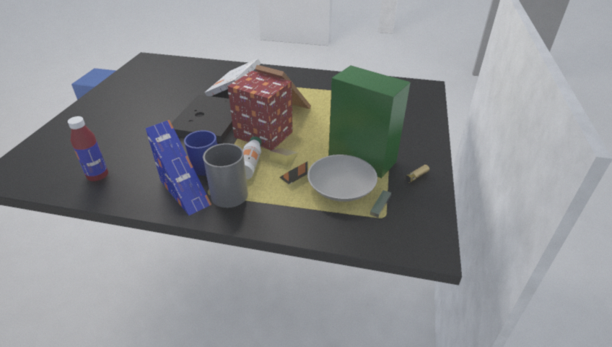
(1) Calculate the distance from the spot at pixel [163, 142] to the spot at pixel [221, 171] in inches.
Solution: 6.2
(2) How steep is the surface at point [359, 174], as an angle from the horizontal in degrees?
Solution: 36
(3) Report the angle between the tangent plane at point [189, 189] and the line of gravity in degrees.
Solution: 45
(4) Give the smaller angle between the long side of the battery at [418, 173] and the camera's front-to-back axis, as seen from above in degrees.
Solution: 52
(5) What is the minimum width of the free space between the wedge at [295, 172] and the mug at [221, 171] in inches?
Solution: 3.3
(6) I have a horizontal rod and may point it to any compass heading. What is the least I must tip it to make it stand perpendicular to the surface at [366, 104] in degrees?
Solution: 0
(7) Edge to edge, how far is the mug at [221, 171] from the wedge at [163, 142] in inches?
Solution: 0.2
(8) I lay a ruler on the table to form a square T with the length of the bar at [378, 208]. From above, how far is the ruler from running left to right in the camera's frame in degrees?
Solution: 29
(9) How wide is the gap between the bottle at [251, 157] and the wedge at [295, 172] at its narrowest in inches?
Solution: 2.4
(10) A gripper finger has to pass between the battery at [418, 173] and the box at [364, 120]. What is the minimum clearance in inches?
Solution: 1.8
